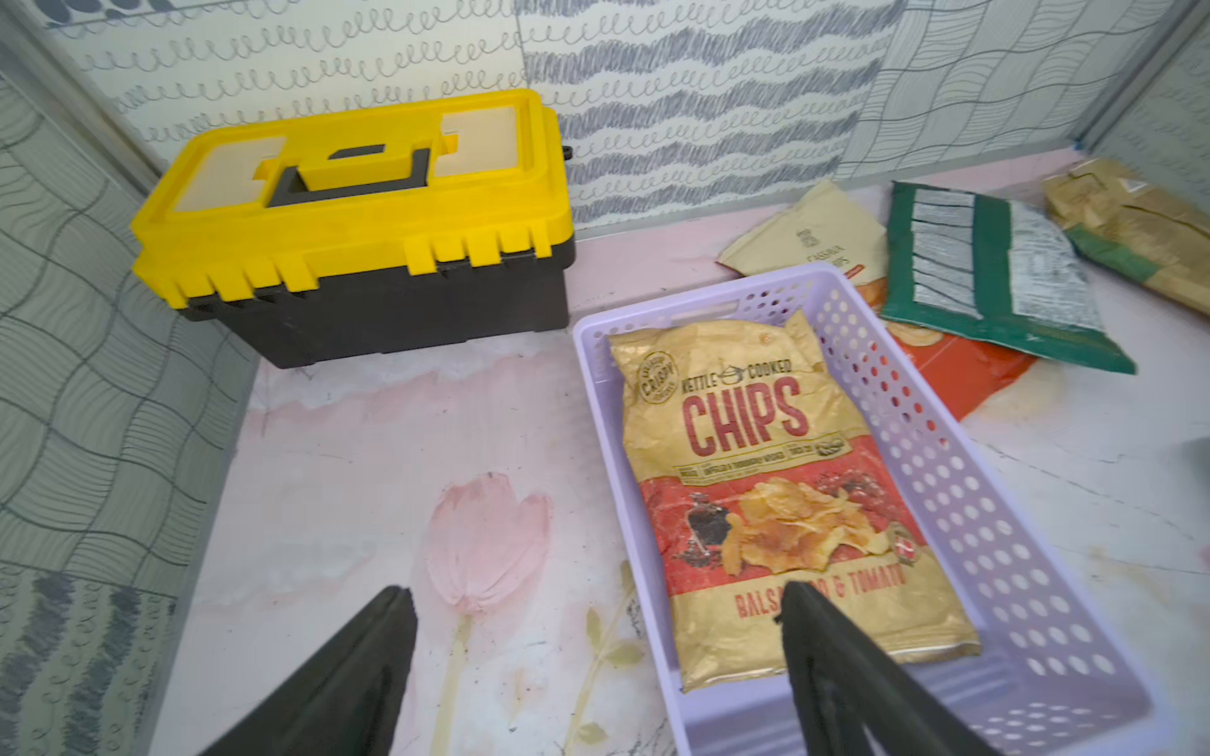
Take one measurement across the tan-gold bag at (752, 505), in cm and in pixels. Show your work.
Real size ≈ 19.5 cm
Edge pixels: (654, 529), (888, 472)
Size in the image = √((888 − 654)² + (529 − 472)²) = 241 px
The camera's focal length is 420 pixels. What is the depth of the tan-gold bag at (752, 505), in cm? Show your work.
Depth = focal length × real size ÷ size in the image = 420 × 19.5 ÷ 241 = 34.0 cm
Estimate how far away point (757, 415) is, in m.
0.35
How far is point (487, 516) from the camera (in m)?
0.38
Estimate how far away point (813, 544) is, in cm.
31.1
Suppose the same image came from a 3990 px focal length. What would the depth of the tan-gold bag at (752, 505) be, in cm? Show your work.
Depth = focal length × real size ÷ size in the image = 3990 × 19.5 ÷ 241 = 322.8 cm
